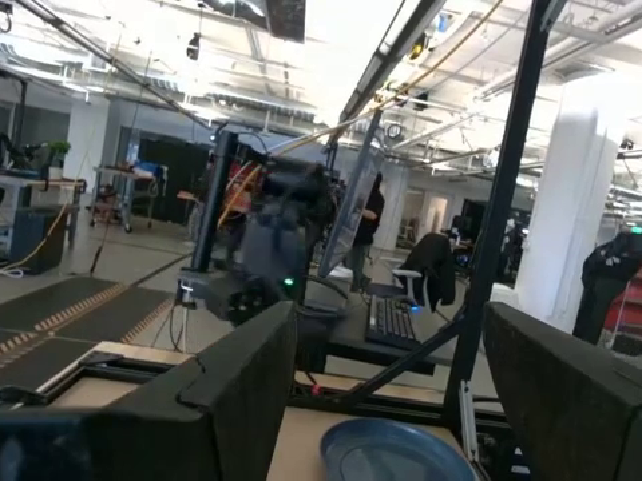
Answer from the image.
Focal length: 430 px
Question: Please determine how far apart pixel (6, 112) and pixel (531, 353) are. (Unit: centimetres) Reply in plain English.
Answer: The distance of pixel (6, 112) from pixel (531, 353) is about 670.5 cm.

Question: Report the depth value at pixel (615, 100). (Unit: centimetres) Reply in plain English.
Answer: Seen from the camera, pixel (615, 100) lies at a depth of 367.2 cm.

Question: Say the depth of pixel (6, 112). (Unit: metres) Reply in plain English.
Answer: From where the picture was taken, pixel (6, 112) is about 5.400 m away.

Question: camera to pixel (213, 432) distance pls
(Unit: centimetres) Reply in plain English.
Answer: Pixel (213, 432) sits 6.0 cm from the camera.

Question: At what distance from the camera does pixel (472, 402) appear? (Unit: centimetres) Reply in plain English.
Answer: The distance between the lens and pixel (472, 402) is 86.2 cm.

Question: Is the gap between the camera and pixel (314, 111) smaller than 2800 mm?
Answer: No.

